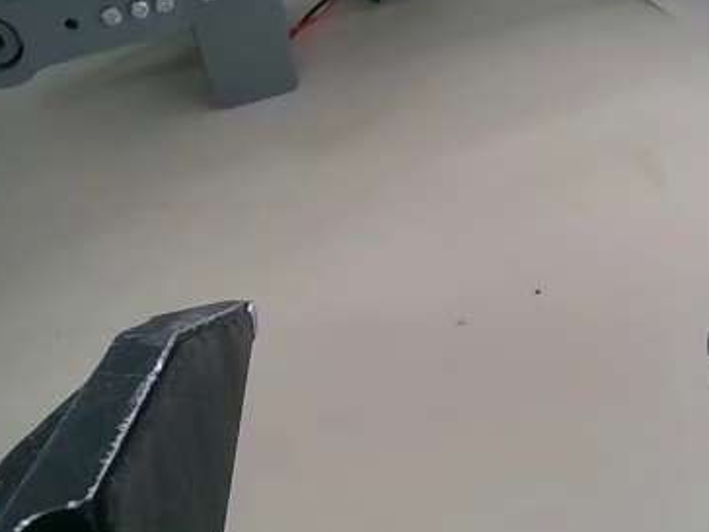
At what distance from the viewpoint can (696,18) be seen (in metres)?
0.40

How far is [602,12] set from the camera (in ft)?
1.35

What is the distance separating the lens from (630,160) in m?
0.32

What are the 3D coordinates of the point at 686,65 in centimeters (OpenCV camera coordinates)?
(16.3, -9.9, 36.5)

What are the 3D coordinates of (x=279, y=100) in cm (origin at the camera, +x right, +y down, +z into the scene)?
(-3.5, -8.0, 38.0)

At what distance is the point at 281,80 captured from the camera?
0.38 meters

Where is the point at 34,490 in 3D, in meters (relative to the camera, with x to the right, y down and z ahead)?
(-0.025, 0.017, 0.061)

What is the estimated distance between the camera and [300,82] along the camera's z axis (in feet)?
1.28

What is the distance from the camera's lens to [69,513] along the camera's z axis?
0.06 meters

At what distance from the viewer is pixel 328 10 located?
43.7 cm

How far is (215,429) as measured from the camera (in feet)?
0.28

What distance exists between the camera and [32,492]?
6.1 cm
